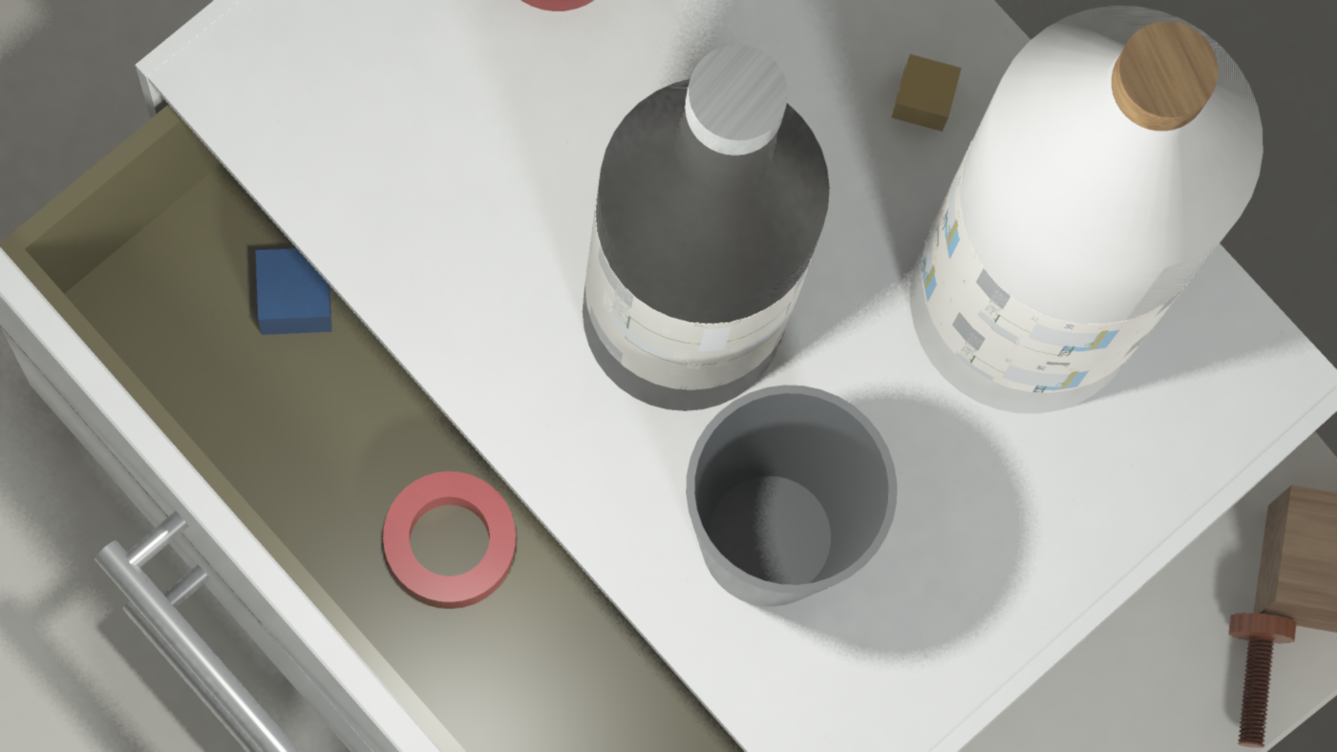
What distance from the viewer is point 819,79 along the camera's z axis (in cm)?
152.7

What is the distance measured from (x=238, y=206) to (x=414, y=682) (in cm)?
20.8

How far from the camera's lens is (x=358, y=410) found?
5.325 feet

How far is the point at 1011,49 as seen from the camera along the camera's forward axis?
1.534 meters

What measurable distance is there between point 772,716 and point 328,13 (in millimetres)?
314

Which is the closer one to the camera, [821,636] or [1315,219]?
[821,636]

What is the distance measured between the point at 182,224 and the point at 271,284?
5.7 cm

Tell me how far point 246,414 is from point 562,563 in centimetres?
14.1

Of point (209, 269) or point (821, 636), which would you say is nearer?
point (821, 636)

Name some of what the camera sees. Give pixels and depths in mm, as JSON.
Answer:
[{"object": "cube", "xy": [290, 294], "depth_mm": 1602}, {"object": "cup", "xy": [789, 493], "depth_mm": 1490}]

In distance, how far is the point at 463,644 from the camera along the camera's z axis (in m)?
1.606

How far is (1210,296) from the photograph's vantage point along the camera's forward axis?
1518 millimetres

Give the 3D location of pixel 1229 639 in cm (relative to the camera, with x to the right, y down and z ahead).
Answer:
(24.6, 11.6, 176.5)

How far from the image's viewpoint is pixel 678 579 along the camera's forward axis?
148.6cm

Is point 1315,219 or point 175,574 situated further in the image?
point 1315,219

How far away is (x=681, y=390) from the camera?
4.798ft

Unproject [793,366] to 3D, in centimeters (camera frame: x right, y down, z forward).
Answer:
(4.7, -0.3, 150.4)

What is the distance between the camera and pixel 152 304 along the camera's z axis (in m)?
1.628
